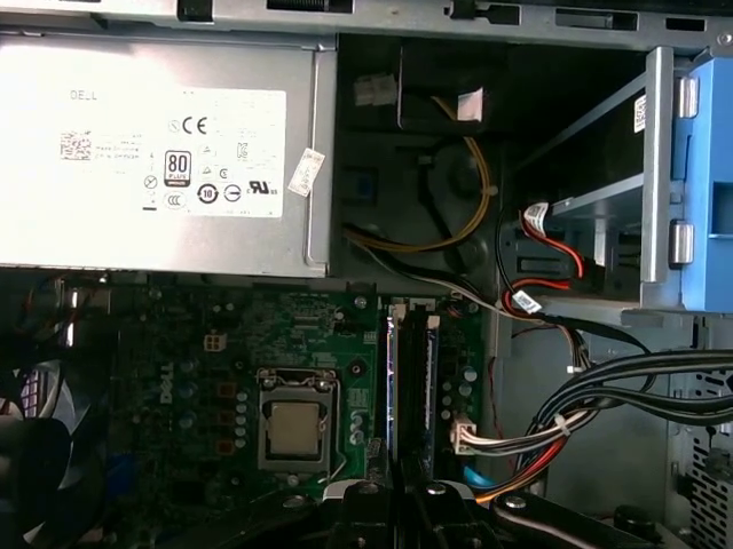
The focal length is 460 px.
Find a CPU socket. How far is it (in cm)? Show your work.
Position in the image: (299, 399)
Edge pixels: (295, 472), (298, 369)
Size in pixels = √((298 - 295)² + (472 - 369)²) = 103 px
Actual size ≈ 6.5 cm
Distance = focal length · actual size / size in pixels = 460 · 6.5 / 103 = 29.0 cm
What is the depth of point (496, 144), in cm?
29.8
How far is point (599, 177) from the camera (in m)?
0.193
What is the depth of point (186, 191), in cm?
15.0
